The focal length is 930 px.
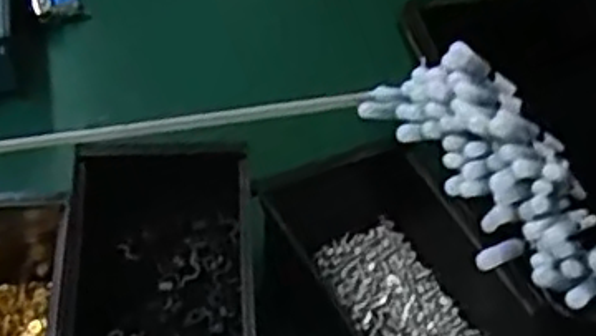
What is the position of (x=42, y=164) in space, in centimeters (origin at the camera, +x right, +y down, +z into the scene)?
(-17.3, -0.2, 62.2)

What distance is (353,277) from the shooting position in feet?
1.874

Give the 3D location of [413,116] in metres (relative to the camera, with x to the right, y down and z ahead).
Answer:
(0.063, -0.028, 0.523)

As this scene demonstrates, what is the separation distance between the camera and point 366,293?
0.564 m

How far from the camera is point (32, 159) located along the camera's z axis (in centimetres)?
63.0

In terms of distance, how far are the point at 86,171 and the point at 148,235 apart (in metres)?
0.053

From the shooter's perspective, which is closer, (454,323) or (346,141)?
(454,323)

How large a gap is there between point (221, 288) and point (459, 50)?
0.629 ft

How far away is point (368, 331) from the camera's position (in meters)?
0.546

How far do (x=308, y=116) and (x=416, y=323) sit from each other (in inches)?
7.17

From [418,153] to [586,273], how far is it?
0.429 feet

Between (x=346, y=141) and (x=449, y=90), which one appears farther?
(x=346, y=141)

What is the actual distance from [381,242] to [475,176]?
108 mm

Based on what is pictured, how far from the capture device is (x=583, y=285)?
464mm

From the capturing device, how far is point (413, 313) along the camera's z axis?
0.555 meters

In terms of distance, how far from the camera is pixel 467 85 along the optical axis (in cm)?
50.9

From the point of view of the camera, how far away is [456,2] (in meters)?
0.677

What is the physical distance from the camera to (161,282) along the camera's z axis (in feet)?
1.804

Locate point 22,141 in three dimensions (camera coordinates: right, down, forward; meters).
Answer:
(-0.194, -0.019, 0.650)

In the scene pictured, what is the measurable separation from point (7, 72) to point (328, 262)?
291 mm
